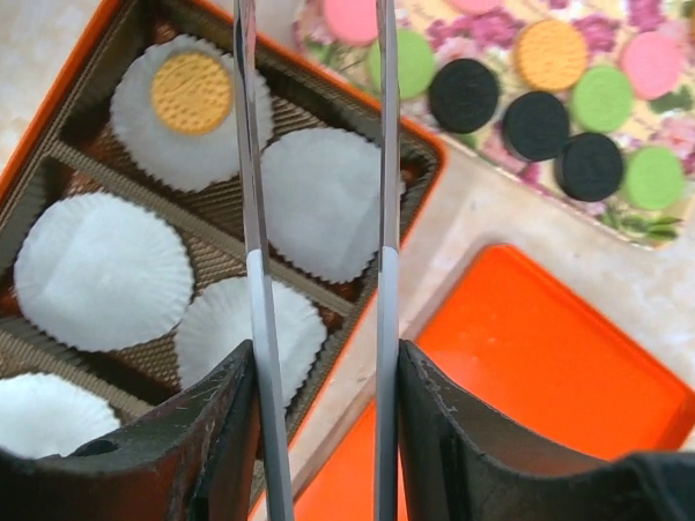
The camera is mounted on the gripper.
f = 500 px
Of the floral tray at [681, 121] and the black cookie at [464, 89], the one closer to the gripper's fingertips is the black cookie.
Ignoring sideways offset, the orange cookie at [549, 51] is ahead of the fingertips along the gripper's axis by 10 inches.
The side of the gripper that the orange cookie at [549, 51] is on is the right.
